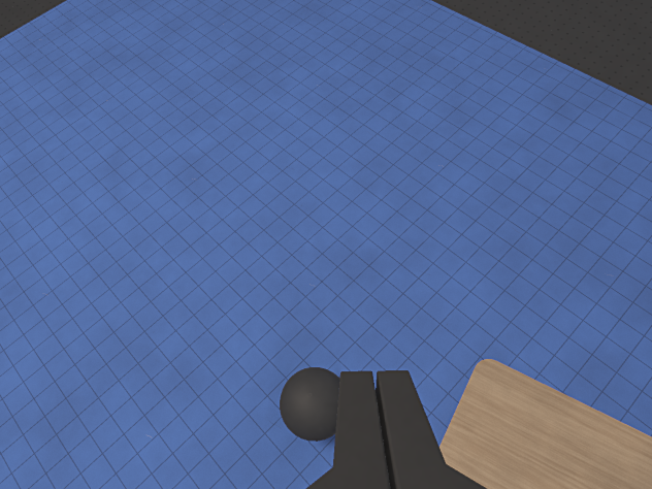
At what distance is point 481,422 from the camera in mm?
415

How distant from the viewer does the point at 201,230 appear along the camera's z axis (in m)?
0.54

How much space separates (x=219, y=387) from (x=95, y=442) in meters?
0.11

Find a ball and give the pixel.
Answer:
(311, 403)

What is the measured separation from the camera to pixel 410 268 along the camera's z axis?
49.2 centimetres

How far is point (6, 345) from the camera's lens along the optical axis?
494mm

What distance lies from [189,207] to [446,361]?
1.029 feet

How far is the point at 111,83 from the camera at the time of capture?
67.3 cm

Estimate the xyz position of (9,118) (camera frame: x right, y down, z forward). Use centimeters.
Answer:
(-41.6, -16.6, 65.8)

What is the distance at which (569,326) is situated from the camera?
0.45 metres

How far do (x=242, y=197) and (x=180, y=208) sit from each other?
7.1 centimetres

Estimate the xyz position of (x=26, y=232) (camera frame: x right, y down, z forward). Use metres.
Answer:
(-0.335, -0.013, 0.561)

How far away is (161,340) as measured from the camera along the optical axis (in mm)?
480

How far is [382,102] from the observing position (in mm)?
606

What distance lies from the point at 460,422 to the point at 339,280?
0.545 feet
